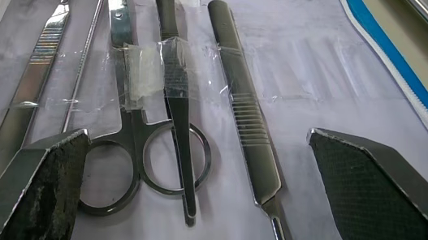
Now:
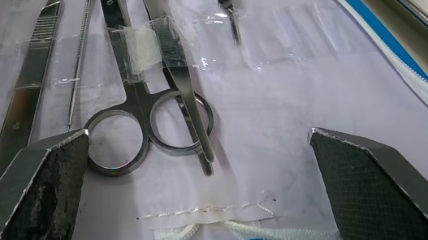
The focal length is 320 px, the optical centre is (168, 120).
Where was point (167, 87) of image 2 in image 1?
[166, 118]
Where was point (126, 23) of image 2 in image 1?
[132, 40]
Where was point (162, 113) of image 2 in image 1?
[158, 145]
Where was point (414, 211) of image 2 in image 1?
on the gripper
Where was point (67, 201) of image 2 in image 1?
on the gripper
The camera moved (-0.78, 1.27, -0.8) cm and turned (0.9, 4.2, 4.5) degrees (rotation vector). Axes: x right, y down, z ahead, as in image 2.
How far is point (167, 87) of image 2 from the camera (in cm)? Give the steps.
Same point in image 1: (166, 118)
Lens distortion: small
Without the rotation = (166, 118) rotated by (-0.9, -4.2, -4.5) degrees = (143, 124)
Disparity in y = 124 − 87 = 37 px
Pixels from centre = 124 − 120 = 4 px
Depth = (focal length × move down − pixels from centre × move ahead) ÷ disparity = (320 × 1.27 − 4 × (-0.8)) ÷ 37 = (406.4 − (-3.2)) ÷ 37 = 409.6 ÷ 37 = 11.1 cm
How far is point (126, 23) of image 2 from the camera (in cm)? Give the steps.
Same point in image 1: (132, 40)
Lens distortion: small
Without the rotation = (132, 40) rotated by (-0.9, -4.2, -4.5) degrees = (102, 48)
Disparity in y = 48 − 23 = 25 px
Pixels from centre = 48 − 120 = -72 px
Depth = (focal length × move down − pixels from centre × move ahead) ÷ disparity = (320 × 1.27 − (-72) × (-0.8)) ÷ 25 = (406.4 − 57.6) ÷ 25 = 348.8 ÷ 25 = 14.0 cm
